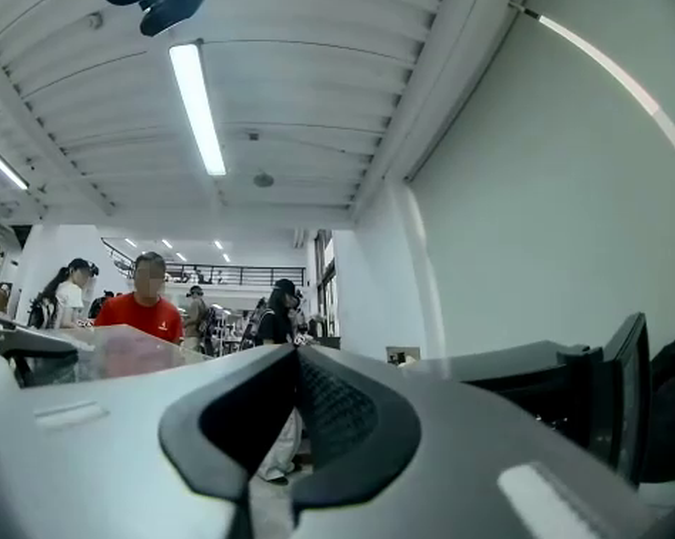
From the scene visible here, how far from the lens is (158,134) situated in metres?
1.36

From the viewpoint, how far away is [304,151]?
77.37 inches

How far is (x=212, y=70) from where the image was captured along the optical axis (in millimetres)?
992

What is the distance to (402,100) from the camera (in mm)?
1488

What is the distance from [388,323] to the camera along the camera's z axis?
2204 millimetres

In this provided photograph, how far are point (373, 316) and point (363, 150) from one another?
1855 millimetres

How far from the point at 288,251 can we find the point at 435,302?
14.419 feet

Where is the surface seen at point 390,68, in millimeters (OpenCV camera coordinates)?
(485, -1508, 1245)

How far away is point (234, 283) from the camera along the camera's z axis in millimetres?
5003

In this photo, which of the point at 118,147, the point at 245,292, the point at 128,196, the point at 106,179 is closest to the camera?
the point at 118,147

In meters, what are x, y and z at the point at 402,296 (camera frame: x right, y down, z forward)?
(0.587, 0.248, 1.962)

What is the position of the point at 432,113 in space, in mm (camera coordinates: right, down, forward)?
(797, -1190, 1400)

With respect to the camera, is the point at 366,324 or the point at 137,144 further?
the point at 366,324

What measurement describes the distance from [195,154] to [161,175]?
2.212ft

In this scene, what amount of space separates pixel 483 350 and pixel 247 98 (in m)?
2.54

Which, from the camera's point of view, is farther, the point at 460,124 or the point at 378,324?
the point at 378,324

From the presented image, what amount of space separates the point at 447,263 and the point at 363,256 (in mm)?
1275

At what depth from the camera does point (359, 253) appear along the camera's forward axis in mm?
2950

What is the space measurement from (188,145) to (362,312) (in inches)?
111.86

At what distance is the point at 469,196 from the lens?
1399 millimetres

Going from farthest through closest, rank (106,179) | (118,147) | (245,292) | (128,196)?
1. (245,292)
2. (128,196)
3. (106,179)
4. (118,147)

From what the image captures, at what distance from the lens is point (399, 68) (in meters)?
1.25

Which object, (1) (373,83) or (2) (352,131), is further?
(2) (352,131)
